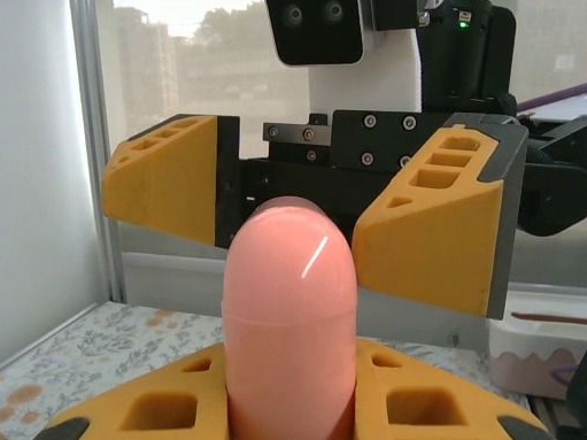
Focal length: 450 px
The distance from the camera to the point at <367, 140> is 17.8 cm.
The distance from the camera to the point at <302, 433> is 6.6 cm.
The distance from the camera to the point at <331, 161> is 18.8 cm.
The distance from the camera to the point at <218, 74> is 80.1 cm.
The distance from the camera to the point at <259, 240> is 6.7 cm.
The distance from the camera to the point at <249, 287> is 6.5 cm.
